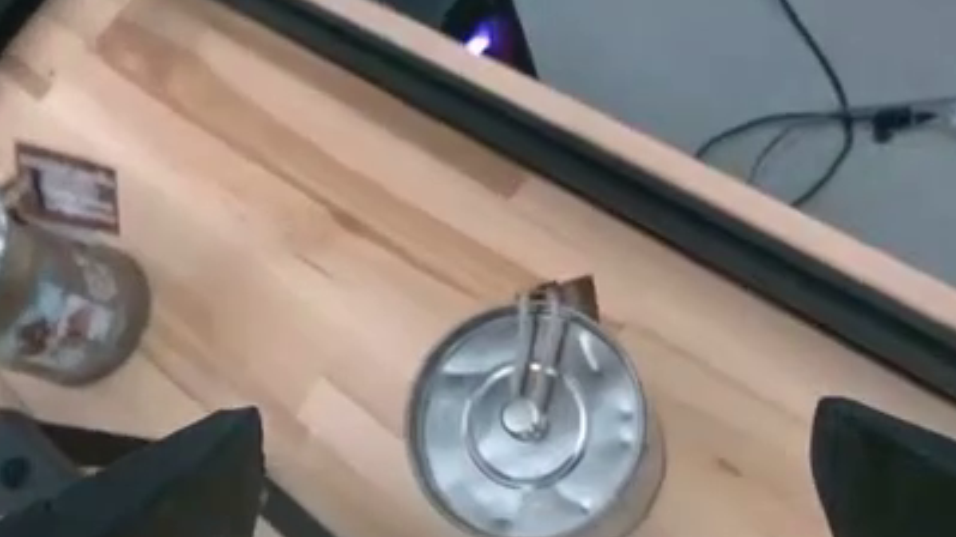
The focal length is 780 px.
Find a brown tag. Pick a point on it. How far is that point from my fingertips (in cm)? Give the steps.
Where the fingertips would meet: at (547, 431), depth ≈ 10.9 cm
Brown tag: at (61, 190), depth ≈ 34.8 cm
Forward = object depth − fingertip depth = 34.8 − 10.9 = 23.9 cm
Right of the fingertips ≈ -19.5 cm
Down from the fingertips ≈ -6.7 cm
Total distance = √(forward² + right² + down²) = √(23.9² + (-19.5)² + (-6.7)²) = 31.6 cm
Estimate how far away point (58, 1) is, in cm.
49.8
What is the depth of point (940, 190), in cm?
116.0
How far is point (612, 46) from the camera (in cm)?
139.7
